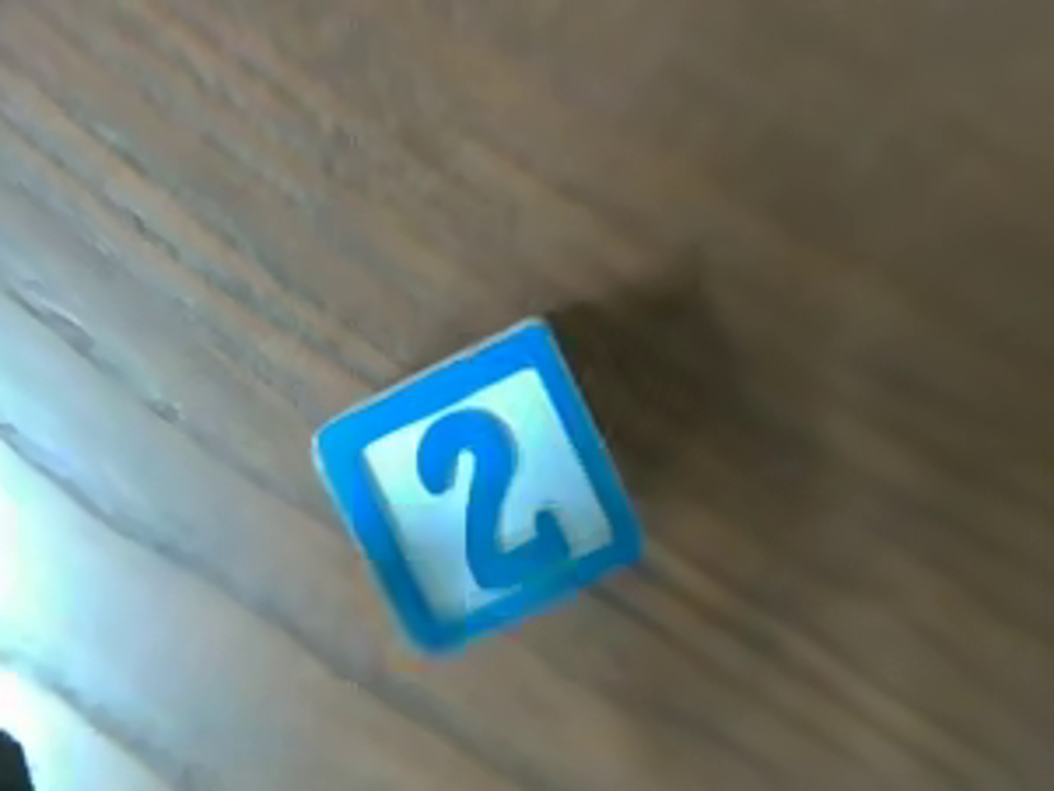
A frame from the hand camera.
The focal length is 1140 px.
**Question:** How much jaw opening does the blue-bordered block at x=463, y=463 require?
**Answer:** ~30 millimetres

**Question:** How far into the scene is the blue-bordered block at x=463, y=463, counting from the camera?
**Answer:** ~128 millimetres

